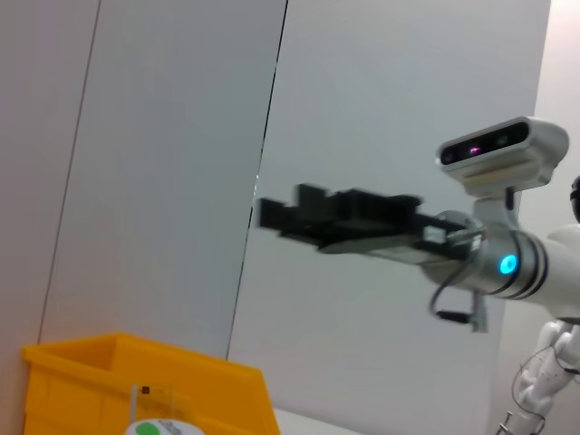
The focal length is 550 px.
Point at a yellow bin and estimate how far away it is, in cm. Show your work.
Position in the image: (85, 381)
Endpoints: (28, 384), (265, 384)
Span in the image = 265 - 28 = 237 px
Physical span ≈ 22.1 cm
Depth = focal length * physical span / span in the image = 550 * 22.1 / 237 = 51.3 cm
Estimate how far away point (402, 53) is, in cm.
84.3
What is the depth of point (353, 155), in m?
0.857
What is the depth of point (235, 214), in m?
0.869
